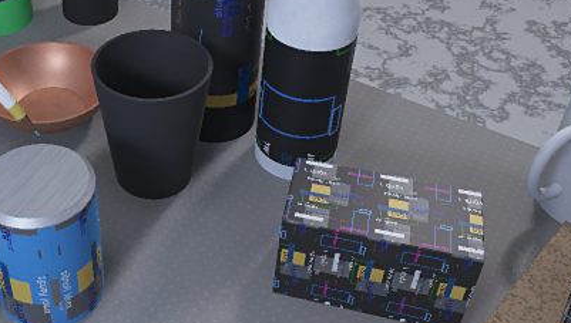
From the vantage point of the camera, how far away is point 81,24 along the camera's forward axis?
785mm

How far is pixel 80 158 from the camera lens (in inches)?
19.07

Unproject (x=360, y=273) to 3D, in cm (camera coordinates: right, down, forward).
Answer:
(4.8, 7.4, 53.2)

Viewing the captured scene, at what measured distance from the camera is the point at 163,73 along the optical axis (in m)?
0.615

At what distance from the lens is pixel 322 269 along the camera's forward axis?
0.536 meters

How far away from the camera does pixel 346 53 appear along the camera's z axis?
57.5 centimetres

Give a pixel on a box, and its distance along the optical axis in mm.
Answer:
(380, 244), 509 mm

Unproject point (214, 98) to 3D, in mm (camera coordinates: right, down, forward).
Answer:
(-59, -52, 638)

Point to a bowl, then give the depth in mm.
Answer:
(44,86), 699 mm

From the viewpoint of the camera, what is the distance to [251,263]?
0.579 meters

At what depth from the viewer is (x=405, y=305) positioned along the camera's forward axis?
1.787ft

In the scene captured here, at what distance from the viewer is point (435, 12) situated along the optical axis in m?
2.107
